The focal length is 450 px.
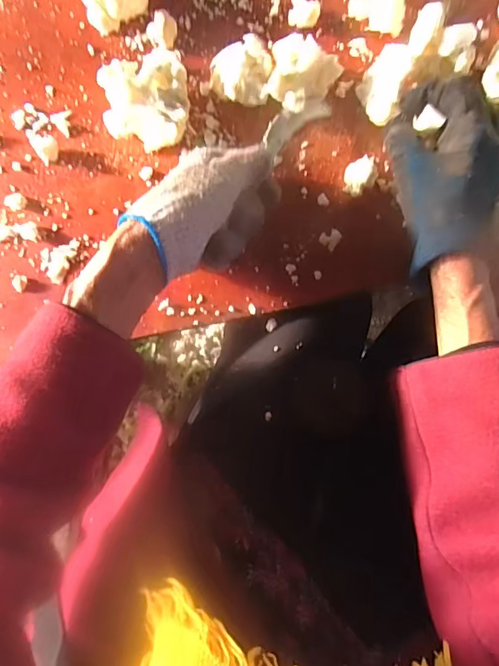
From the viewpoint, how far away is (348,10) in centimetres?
42.2

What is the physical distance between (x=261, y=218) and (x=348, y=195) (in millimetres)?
89

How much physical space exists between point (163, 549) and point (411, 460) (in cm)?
19.9

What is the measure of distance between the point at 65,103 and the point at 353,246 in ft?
0.953

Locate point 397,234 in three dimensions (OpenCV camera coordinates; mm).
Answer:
(127, -85, 389)

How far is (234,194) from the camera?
1.091ft

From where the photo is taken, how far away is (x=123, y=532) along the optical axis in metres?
0.356

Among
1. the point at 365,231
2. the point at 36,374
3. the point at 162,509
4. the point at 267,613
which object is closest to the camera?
the point at 36,374

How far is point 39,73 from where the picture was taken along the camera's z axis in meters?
0.419

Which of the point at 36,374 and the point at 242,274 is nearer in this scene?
the point at 36,374

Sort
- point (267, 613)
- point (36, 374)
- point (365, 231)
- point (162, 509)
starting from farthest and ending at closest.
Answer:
point (365, 231)
point (162, 509)
point (267, 613)
point (36, 374)

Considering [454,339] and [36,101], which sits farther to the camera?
[36,101]

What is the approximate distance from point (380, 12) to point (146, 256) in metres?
0.325

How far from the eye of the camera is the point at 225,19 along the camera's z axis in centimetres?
42.6

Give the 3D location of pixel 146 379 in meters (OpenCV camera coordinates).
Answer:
(-0.165, 0.074, 0.728)

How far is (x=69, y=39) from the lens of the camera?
1.388 ft

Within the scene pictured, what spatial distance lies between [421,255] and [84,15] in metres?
0.381

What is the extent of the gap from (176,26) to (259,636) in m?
0.507

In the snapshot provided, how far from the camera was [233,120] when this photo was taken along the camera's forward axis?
410 millimetres

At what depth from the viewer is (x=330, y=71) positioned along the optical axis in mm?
388

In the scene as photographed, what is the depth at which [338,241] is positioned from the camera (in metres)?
0.390

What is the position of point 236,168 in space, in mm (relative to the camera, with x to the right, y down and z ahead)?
(-9, -119, 328)

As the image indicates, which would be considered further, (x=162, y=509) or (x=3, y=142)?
(x=3, y=142)
